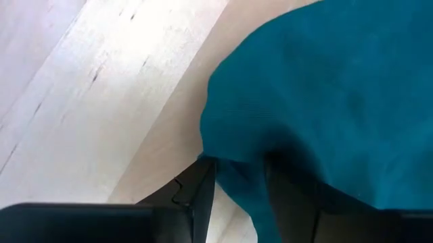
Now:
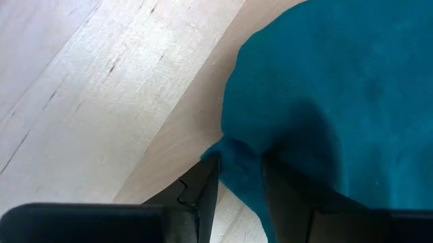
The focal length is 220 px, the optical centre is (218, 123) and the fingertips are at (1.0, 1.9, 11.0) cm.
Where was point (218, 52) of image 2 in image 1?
[203, 54]
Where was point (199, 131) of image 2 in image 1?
[187, 135]
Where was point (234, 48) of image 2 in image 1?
[220, 48]
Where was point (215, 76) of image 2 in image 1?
[201, 79]
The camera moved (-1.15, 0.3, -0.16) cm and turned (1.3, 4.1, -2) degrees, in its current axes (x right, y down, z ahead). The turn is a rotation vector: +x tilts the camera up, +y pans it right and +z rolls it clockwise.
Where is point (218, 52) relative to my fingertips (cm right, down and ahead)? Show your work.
Match in image 1: (203, 54)
Lens distortion: small
Corrected for the turn = (203, 54) rotated by (-1.3, -4.1, 2) degrees = (190, 58)
Parallax in x = 190 - 218 = -28 px
Pixels from centre = 190 - 218 = -28 px
Depth = (focal length × move right - pixels from centre × move ahead) / parallax = (220 × (-1.15) - (-28) × (-0.16)) / (-28) = (-253 - 4.48) / (-28) = -257.48 / (-28) = 9.2 cm
Right of the camera = (x - centre x) × depth / focal length = (218 - 218) × 9.2 / 220 = 0.0 cm
Down from the camera = (y - centre y) × depth / focal length = (52 - 123) × 9.2 / 220 = -3.0 cm
Offset = (right, down, depth) - fingertips = (0.0, -3.0, 9.2) - (1.0, 1.9, 11.0) = (-1.0, -4.9, -1.8) cm
Between the fingers? no
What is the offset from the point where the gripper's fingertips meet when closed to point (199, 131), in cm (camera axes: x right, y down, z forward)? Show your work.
Match in image 1: (187, 135)
Lens distortion: small
Corrected for the turn = (187, 135) rotated by (-1.3, -4.1, 2) degrees = (170, 139)
Parallax in x = 170 - 199 = -29 px
Pixels from centre = 170 - 218 = -48 px
Depth = (focal length × move right - pixels from centre × move ahead) / parallax = (220 × (-1.15) - (-48) × (-0.16)) / (-29) = (-253 - 7.68) / (-29) = -260.68 / (-29) = 9.0 cm
Right of the camera = (x - centre x) × depth / focal length = (199 - 218) × 9.0 / 220 = -0.8 cm
Down from the camera = (y - centre y) × depth / focal length = (131 - 123) × 9.0 / 220 = 0.3 cm
Offset = (right, down, depth) - fingertips = (-0.8, 0.3, 9.0) - (1.0, 1.9, 11.0) = (-1.8, -1.6, -2.0) cm
Between the fingers? no
